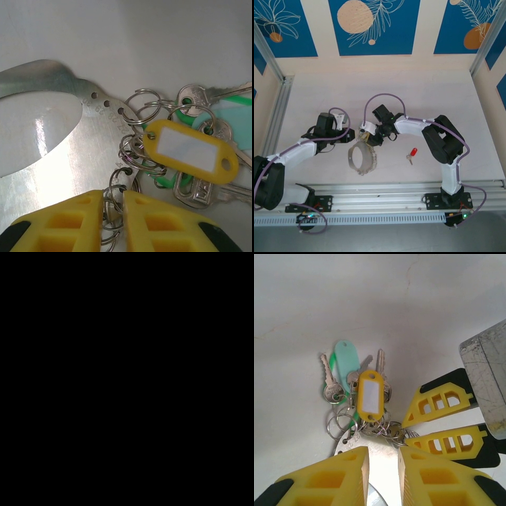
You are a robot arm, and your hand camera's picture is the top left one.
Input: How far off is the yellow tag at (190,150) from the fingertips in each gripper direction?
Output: Right 3.6 cm; up 1.9 cm; forward 1.3 cm
